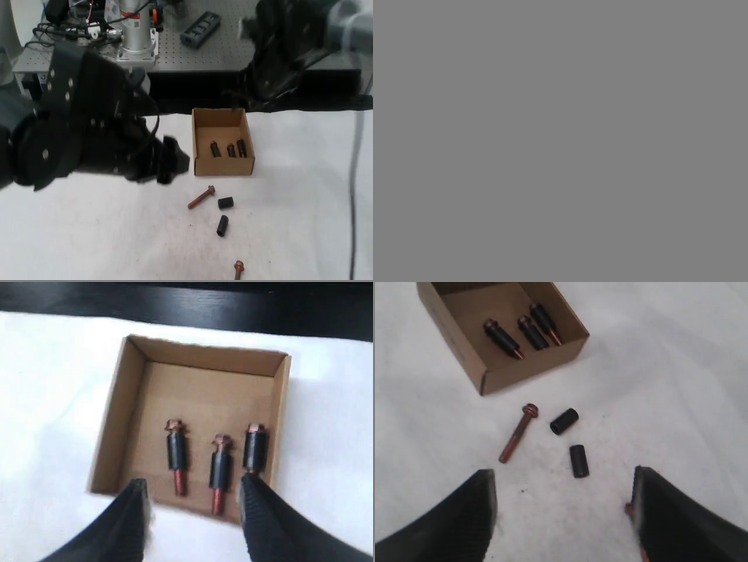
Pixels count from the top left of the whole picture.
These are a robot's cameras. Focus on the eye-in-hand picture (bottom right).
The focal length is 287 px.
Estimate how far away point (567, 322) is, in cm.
37.4
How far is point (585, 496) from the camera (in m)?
0.313
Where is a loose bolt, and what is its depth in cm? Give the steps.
Position in the image: (515, 437)
Edge pixels: (506, 462), (533, 405)
Apparent span = √((533 - 506)² + (462 - 405)²) = 63 px
Physical span ≈ 7.0 cm
Distance from the camera = focal length · physical span / apparent span = 287 · 7.0 / 63 = 31.9 cm
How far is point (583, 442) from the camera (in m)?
0.341
